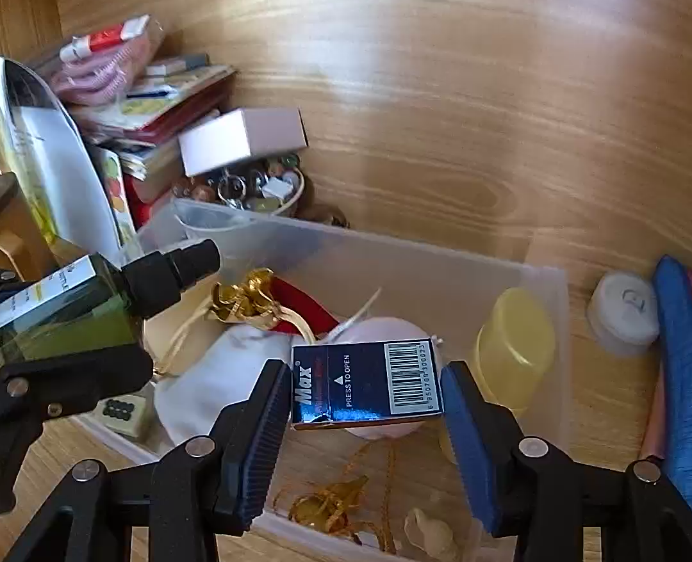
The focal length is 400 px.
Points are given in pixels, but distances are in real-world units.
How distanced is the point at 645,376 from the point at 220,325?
0.950ft

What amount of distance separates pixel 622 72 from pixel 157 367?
334 mm

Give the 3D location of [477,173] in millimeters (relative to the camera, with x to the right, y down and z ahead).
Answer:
(95, -78, 268)

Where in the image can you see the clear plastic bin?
[551,349]

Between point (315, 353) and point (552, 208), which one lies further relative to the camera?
point (552, 208)

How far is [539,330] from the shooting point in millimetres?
127

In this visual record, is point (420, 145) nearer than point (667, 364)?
No

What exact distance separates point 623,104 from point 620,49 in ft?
0.122

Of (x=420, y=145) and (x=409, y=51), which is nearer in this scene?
(x=409, y=51)

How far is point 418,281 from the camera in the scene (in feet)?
0.740

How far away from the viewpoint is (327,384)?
11.7cm

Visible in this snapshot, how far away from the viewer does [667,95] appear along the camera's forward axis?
0.166m

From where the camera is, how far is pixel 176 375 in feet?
0.665

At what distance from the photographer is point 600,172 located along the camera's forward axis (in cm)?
22.3

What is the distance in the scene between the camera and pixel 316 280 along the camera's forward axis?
0.841 feet

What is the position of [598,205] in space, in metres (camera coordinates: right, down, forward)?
(0.180, -0.054, 0.238)

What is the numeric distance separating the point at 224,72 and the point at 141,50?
0.074 metres

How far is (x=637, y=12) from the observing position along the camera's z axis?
144mm
